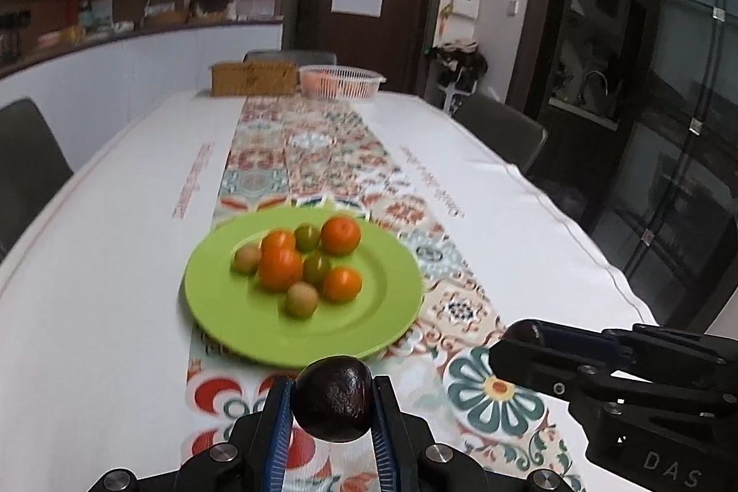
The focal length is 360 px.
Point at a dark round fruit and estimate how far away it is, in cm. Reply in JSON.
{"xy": [333, 397], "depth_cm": 10.6}
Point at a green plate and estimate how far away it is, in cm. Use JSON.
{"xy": [248, 318], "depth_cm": 29.4}
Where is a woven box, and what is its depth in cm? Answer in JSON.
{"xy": [232, 78], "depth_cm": 88.1}
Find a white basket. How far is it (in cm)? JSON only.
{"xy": [352, 83], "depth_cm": 92.4}
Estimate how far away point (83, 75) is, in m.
1.036
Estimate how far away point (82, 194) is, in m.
0.453
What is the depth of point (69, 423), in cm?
20.7
